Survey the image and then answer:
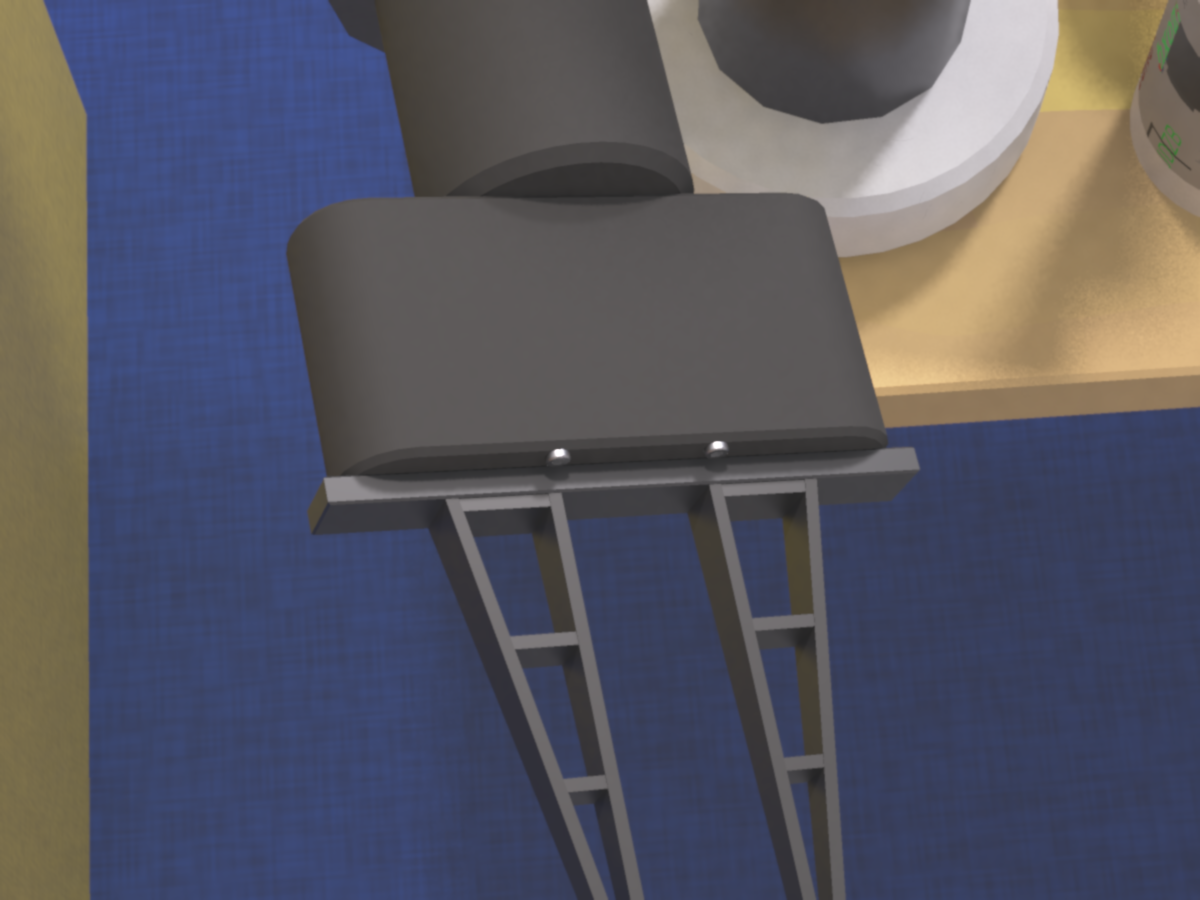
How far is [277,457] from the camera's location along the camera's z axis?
5.361 ft

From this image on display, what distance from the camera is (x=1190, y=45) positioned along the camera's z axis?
0.754 metres

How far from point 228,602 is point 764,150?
0.875m

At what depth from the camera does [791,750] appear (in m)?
1.569

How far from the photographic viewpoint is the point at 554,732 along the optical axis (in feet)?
5.162

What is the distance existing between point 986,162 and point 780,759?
303 mm

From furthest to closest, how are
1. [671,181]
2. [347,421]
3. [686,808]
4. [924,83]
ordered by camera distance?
[686,808] > [924,83] > [671,181] > [347,421]

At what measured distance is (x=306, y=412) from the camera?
164.4cm

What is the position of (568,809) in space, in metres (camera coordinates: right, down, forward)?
(-0.006, 0.067, 0.513)

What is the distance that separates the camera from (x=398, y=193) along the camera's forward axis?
5.563 ft

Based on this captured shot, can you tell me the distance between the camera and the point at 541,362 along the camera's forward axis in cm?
54.3

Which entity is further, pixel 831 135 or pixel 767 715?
pixel 831 135

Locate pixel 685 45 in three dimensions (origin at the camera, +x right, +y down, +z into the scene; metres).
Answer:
(0.025, -0.117, 0.798)

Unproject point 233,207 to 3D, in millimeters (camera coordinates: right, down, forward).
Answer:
(-226, -149, 1693)

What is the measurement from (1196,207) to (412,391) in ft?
1.174

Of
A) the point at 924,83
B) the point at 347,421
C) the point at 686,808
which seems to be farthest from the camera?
the point at 686,808

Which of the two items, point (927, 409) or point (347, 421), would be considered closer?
point (347, 421)

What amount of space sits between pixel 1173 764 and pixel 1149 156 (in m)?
0.813

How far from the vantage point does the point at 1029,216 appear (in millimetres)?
817

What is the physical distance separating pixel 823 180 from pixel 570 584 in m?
0.279

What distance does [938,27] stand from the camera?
758 millimetres

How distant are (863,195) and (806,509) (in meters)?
0.241
